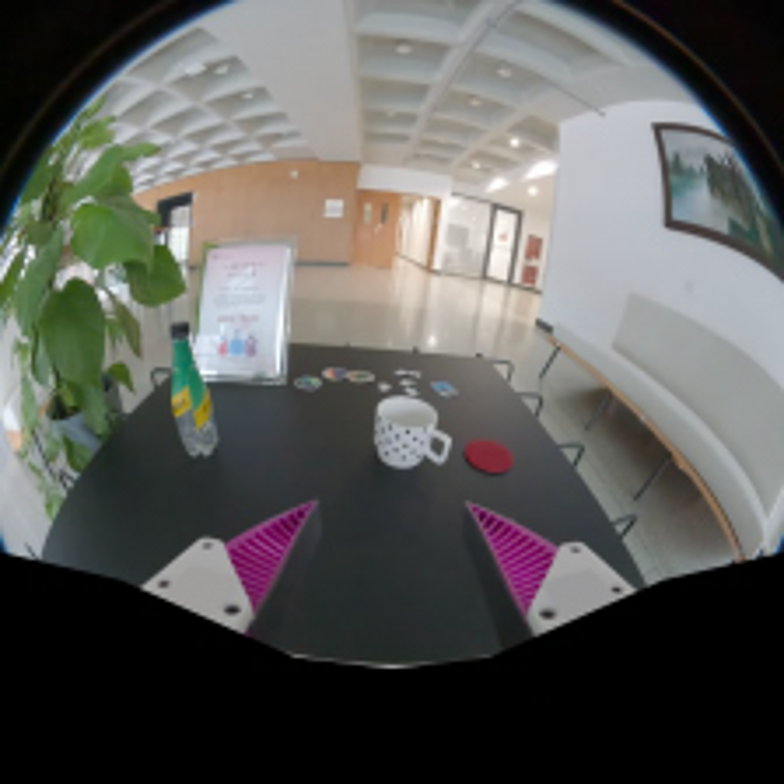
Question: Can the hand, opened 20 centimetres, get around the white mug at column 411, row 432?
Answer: yes

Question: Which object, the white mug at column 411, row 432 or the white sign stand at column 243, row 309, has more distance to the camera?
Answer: the white sign stand

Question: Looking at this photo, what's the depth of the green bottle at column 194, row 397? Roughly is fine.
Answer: approximately 0.36 metres

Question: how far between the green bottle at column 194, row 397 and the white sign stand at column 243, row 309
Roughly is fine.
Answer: approximately 0.32 metres

